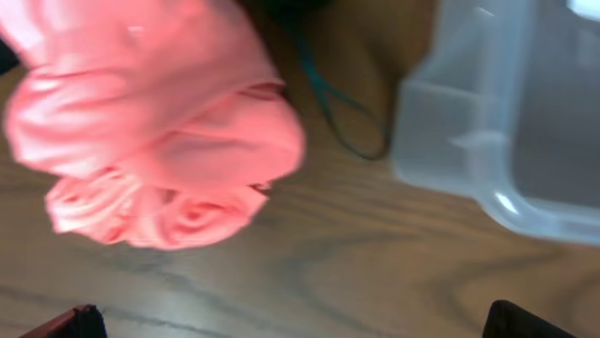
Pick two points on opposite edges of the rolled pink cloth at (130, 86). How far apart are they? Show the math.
True size ≈ 14.2 cm
Endpoints: (5, 128), (262, 43)
Size in pixels = √((262 - 5)² + (128 - 43)²) = 271 px
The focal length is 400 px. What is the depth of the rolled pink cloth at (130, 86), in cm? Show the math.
Distance = focal length · true size / size in pixels = 400 · 14.2 / 271 = 21.0 cm
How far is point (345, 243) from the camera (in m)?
0.272
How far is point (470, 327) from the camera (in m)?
0.286
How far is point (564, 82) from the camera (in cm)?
28.8
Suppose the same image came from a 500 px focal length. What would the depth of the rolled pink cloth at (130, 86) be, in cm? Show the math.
Distance = focal length · true size / size in pixels = 500 · 14.2 / 271 = 26.2 cm
